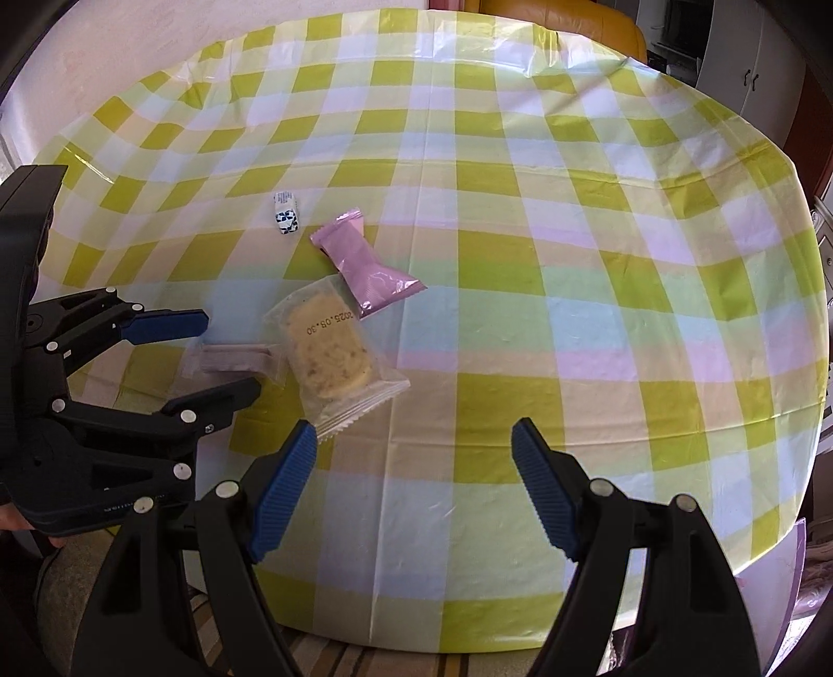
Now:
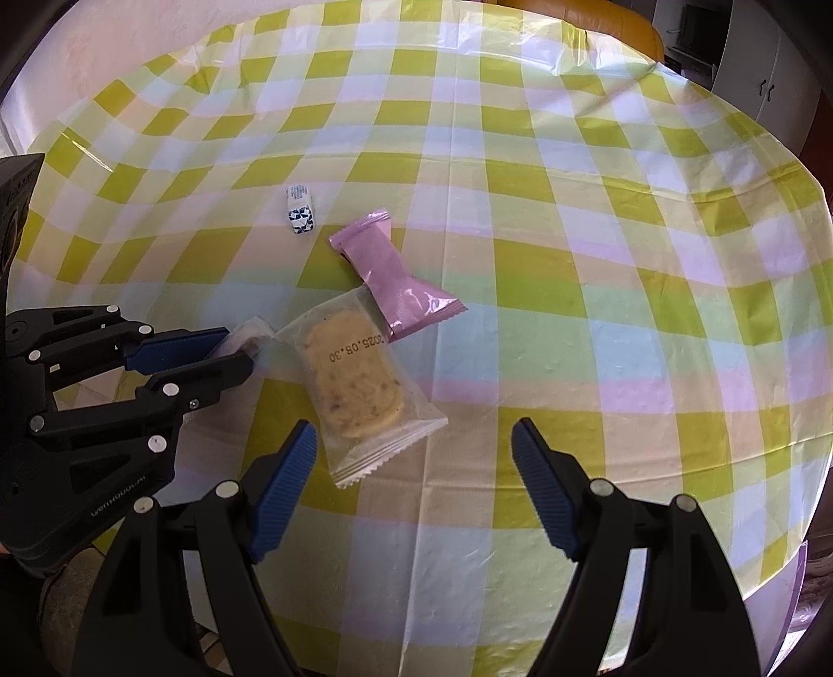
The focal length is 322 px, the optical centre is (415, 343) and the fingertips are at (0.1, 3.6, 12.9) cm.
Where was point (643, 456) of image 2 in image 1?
[605, 420]
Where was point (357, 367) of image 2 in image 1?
[330, 338]
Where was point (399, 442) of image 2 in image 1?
[367, 402]
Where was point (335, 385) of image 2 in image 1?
[311, 354]
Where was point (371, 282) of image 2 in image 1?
[344, 269]
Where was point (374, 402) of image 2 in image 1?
[344, 367]
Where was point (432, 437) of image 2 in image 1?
[397, 398]
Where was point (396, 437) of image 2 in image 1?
[364, 396]
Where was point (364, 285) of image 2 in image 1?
[339, 273]
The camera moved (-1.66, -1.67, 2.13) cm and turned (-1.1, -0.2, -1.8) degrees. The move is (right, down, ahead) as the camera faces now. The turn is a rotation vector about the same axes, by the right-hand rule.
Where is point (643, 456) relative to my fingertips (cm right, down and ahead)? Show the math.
Match in image 1: (605, 420)
Lens distortion: too large to triangulate
Depth ≈ 12.9 cm
Right of the camera ≈ 12.0 cm
Down from the camera ≈ 5.9 cm
From the fingertips = (right, down, depth) − fingertips = (12.0, 5.9, 12.9) − (0.1, 3.6, 12.9) = (11.9, 2.3, 0.0) cm
Between the fingers? no
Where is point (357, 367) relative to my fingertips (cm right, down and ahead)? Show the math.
Match in image 1: (330, 338)
Lens distortion: small
With the camera's turn undone = (330, 338) rotated by (1.1, 0.2, 1.8) degrees = (331, 329)
Parallax in y = 329 − 367 = -38 px
Pixels from centre = 329 − 343 = -14 px
Depth = (focal length × move down − pixels from centre × move ahead) ÷ parallax = (322 × (-1.67) − (-14) × 2.13) ÷ (-38) = (-537.74 − (-29.82)) ÷ (-38) = -507.92 ÷ (-38) = 13.4 cm
Right of the camera = (x − centre x) × depth ÷ focal length = (357 − 415) × 13.4 ÷ 322 = -2.4 cm
Down from the camera = (y − centre y) × depth ÷ focal length = (367 − 343) × 13.4 ÷ 322 = 1.0 cm
From the fingertips = (right, down, depth) − fingertips = (-2.4, 1.0, 13.4) − (0.1, 3.6, 12.9) = (-2.5, -2.6, 0.5) cm
Between the fingers? no
